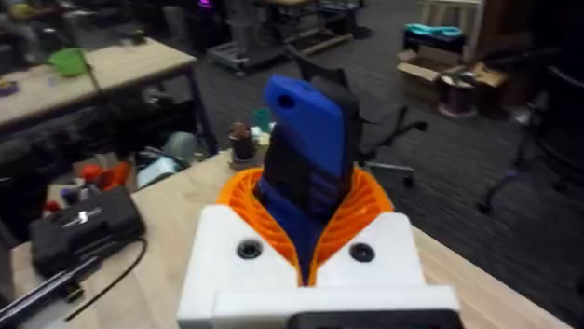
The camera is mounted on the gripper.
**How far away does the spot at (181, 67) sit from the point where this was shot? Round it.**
Roughly 2.9m from the viewpoint.

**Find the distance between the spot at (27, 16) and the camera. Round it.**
Its depth is about 4.6m.

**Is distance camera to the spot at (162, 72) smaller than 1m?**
no

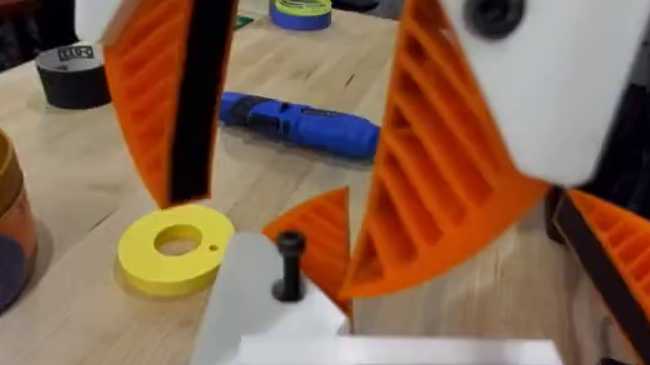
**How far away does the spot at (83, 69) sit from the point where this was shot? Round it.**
Roughly 0.5m from the viewpoint.

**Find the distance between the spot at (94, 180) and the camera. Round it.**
Its depth is about 0.5m.

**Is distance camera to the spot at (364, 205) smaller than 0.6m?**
yes

